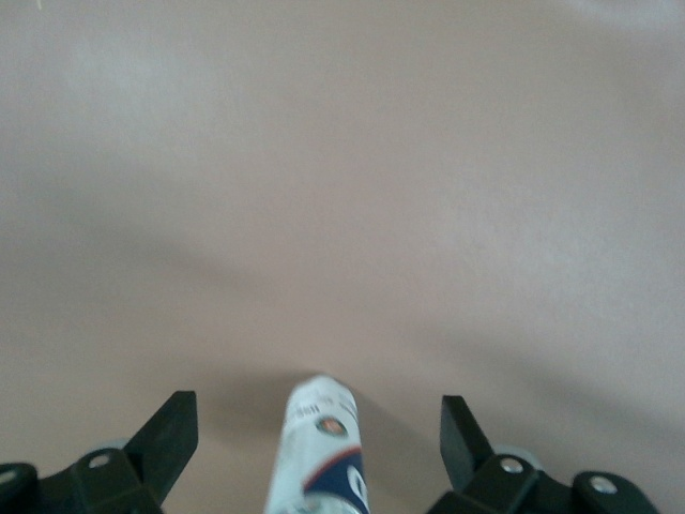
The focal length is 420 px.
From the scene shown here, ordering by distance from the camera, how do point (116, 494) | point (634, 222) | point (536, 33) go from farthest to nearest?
1. point (634, 222)
2. point (536, 33)
3. point (116, 494)

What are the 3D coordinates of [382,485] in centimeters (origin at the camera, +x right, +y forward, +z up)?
(4.3, 48.2, -26.2)

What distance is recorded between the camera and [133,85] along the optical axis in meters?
0.417

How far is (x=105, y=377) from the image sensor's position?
1.485 feet

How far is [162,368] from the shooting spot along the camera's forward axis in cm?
45.4

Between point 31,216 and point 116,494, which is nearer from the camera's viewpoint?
point 116,494

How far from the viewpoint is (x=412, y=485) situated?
0.484 metres

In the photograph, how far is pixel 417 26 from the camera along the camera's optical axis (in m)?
0.421

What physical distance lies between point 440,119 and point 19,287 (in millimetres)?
480

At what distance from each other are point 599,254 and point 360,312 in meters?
0.275

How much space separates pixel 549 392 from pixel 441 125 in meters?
0.326

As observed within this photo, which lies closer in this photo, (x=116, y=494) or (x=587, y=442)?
(x=116, y=494)

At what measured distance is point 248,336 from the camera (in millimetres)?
454

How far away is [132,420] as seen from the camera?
18.10 inches

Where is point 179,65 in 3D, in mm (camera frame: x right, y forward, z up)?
(-169, 417, 198)

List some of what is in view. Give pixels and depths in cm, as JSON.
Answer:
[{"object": "tennis can", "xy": [319, 450], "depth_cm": 32.0}]

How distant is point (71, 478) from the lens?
10.0cm

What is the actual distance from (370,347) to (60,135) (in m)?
0.393
